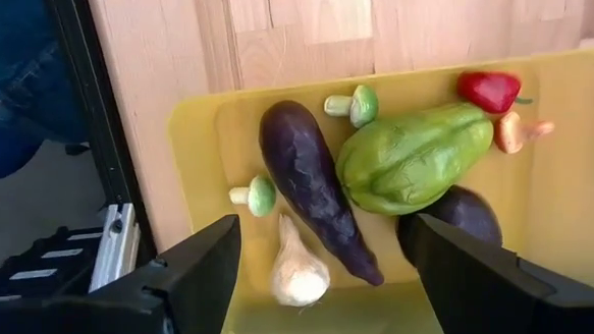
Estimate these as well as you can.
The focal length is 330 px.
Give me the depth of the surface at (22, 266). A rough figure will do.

35 cm

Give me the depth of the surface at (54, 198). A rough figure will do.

103 cm

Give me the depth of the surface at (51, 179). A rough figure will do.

102 cm

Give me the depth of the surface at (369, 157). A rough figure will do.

21 cm

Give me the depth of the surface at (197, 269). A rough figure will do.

7 cm

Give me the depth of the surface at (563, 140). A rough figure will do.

25 cm

